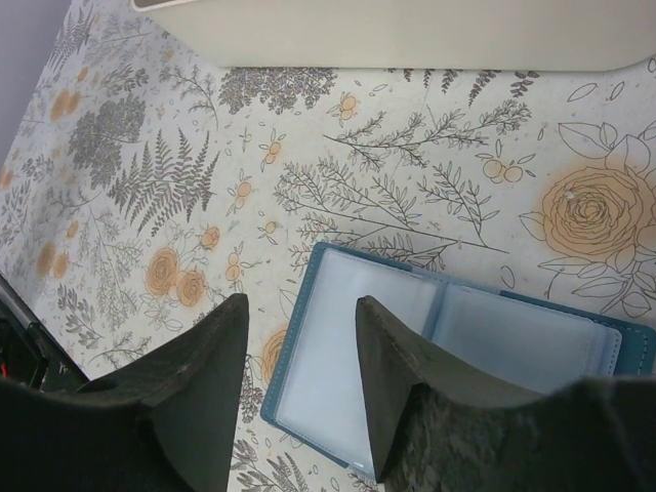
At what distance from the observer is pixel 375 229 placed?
9.79 inches

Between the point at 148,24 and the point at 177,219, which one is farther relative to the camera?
the point at 148,24

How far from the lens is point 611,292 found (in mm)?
182

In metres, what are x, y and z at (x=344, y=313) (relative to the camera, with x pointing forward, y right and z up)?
(0.222, 0.008, -0.034)

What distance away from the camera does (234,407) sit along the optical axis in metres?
0.118

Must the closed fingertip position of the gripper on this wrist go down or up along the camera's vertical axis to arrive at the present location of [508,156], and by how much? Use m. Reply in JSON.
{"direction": "up", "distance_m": 0.063}

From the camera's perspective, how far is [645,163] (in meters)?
0.187

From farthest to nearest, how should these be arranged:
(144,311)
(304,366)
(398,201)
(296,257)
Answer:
(144,311) > (296,257) > (398,201) > (304,366)

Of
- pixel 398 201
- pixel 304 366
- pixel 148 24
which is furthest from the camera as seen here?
pixel 148 24

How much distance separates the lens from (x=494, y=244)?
21.1 cm

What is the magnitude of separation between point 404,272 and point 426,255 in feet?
0.071

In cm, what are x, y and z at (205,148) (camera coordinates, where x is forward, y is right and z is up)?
(35.6, -10.0, 7.9)

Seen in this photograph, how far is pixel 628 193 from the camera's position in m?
0.188

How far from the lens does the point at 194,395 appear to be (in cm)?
7.7

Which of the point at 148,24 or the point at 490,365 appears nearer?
the point at 490,365

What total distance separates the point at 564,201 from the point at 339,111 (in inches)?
5.73

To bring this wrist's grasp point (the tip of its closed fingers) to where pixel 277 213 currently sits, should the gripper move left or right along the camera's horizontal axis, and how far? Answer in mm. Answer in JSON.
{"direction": "left", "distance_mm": 25}

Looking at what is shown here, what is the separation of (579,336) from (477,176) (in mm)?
89

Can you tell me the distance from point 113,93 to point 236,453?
0.407 metres

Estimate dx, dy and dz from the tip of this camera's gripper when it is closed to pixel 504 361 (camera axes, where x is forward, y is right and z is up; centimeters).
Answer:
(3.7, 8.2, -2.8)

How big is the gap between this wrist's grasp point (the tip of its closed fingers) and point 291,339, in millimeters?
88

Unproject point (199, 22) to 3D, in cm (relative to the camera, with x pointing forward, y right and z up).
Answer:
(29.3, -8.7, 15.0)

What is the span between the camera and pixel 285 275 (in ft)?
0.905

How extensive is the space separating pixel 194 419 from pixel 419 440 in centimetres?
3.9

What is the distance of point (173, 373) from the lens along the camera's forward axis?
79 millimetres

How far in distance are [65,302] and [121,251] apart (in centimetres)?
9.6

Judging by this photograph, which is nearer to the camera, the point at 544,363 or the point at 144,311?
the point at 544,363
